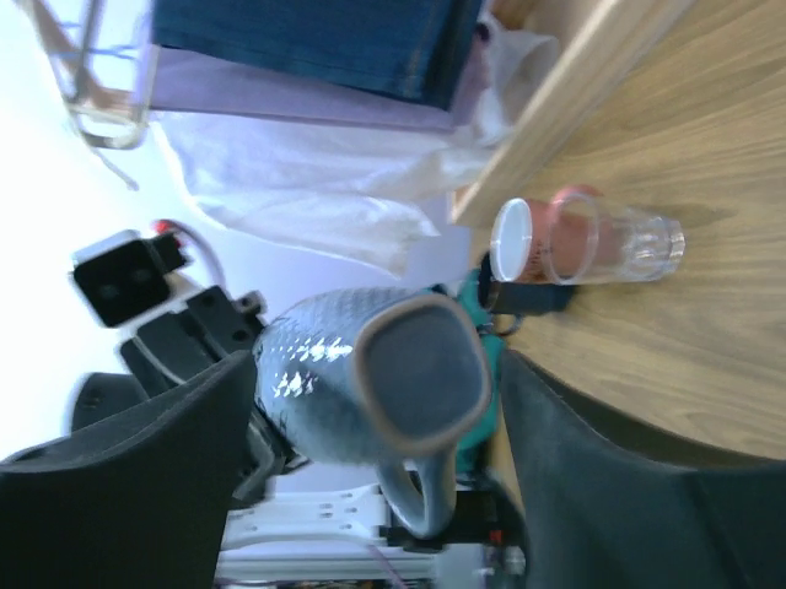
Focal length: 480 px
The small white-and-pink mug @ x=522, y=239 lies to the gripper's right.
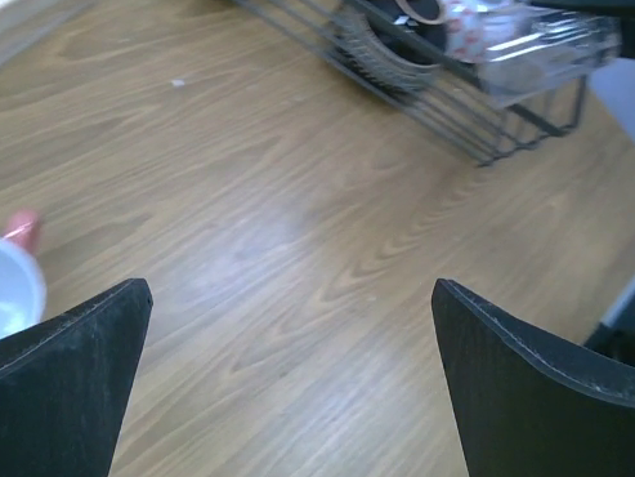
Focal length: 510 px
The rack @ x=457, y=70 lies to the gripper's right.
